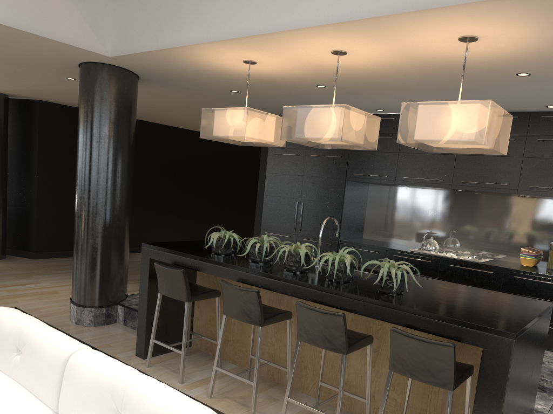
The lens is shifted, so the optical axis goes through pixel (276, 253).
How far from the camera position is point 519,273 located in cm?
523

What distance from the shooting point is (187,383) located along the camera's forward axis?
397cm

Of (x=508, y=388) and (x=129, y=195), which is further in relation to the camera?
(x=129, y=195)

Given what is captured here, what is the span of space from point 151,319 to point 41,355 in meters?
1.91

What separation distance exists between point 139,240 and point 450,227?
639cm

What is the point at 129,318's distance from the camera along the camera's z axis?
5.21m

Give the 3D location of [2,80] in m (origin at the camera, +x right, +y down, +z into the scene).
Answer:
(-3.67, -2.31, 6.38)

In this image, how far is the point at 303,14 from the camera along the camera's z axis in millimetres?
3123

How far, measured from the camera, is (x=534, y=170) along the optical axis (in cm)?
509

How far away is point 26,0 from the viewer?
3836mm

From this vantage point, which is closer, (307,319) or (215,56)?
(307,319)

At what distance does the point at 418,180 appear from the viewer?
5.87 meters

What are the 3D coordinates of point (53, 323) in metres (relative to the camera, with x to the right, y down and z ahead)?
(-2.40, 0.76, 5.14)

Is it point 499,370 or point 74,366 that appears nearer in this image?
point 74,366

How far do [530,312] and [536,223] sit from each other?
3252 mm

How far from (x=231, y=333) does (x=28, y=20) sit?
3.15 metres

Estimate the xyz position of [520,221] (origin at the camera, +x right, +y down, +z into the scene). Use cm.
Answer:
(298, -38, 582)

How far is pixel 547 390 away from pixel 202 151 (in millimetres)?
8813

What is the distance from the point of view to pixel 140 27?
4171mm

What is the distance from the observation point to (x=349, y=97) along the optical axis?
528cm

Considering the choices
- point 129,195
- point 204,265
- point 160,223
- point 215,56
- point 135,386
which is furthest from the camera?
point 160,223

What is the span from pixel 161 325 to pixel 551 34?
3.74m

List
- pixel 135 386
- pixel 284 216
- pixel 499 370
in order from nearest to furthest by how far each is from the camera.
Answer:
1. pixel 135 386
2. pixel 499 370
3. pixel 284 216
